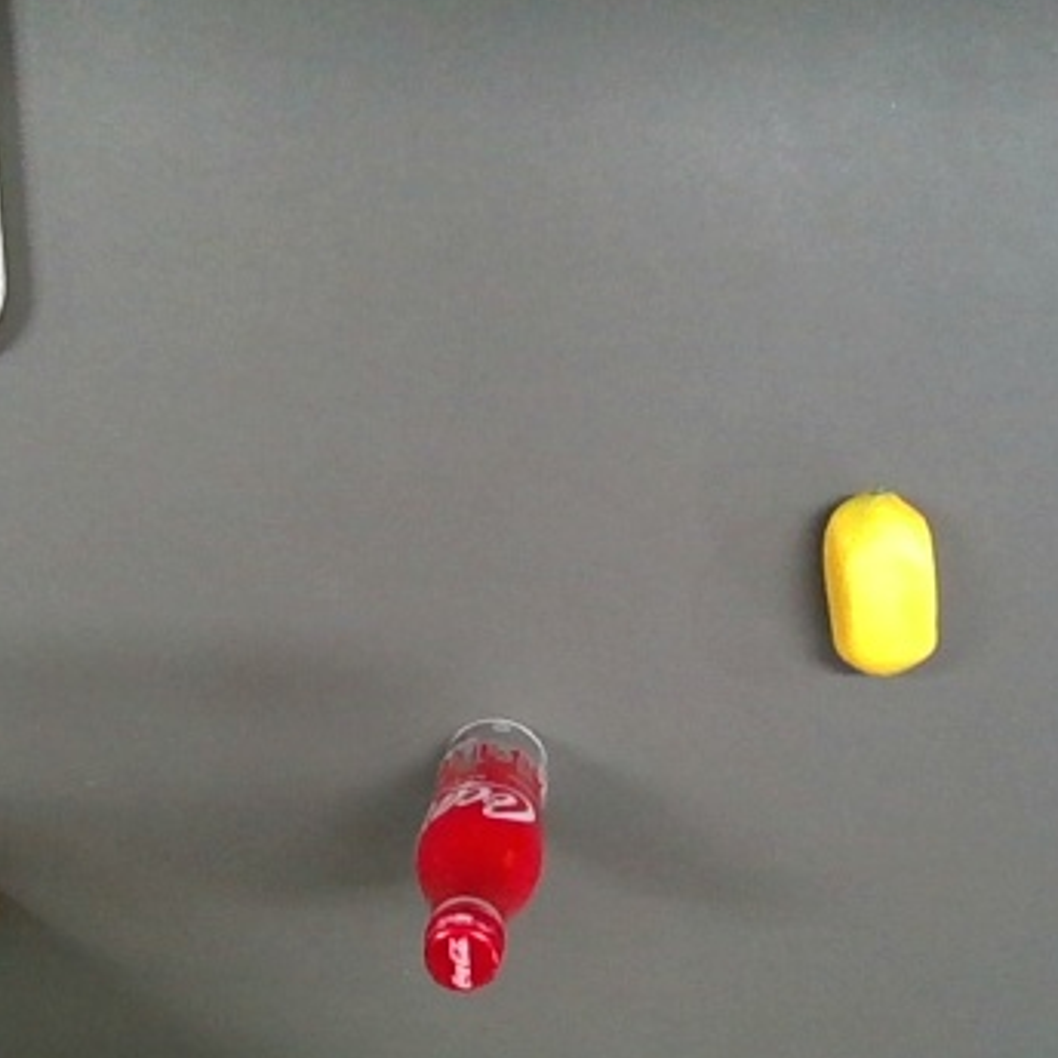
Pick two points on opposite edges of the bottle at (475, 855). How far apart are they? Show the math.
Real span ≈ 4.9 cm
Endpoints: (416, 853), (539, 859)
Span in pixels = sqrt((539 - 416)^2 + (859 - 853)^2) = 123 px
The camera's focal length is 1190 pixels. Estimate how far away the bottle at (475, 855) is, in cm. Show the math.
Distance from the camera = focal length * real span / span in pixels = 1190 * 4.9 / 123 = 47.4 cm
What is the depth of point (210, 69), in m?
0.500
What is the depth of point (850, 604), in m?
0.516
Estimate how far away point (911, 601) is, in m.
0.507
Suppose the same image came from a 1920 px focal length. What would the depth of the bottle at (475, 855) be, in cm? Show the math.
Distance from the camera = focal length * real span / span in pixels = 1920 * 4.9 / 123 = 76.5 cm
